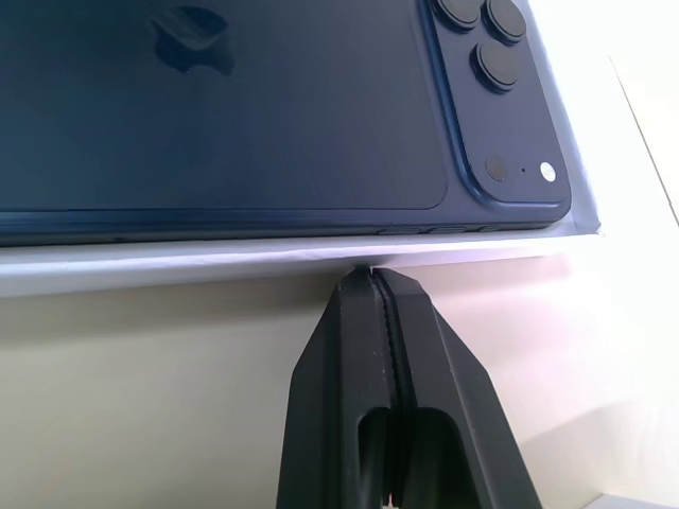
Can you tell me whether point (278,133) or point (51,225) is closer to the camera? point (51,225)
Point (89,269) or point (563,147): which one is nearer the camera? point (89,269)
Point (194,65) — depth in millimeters? 79
Point (433,190) is it farther from camera than point (189,109)? Yep.
what is distance between point (563,147) and point (433,190)
Answer in millimeters. 77
How far is it from point (278,133) over to point (189,109) in millimeters? 17
Roughly how far is point (194,65) from point (51,225) in the actual scene in millimeters? 39
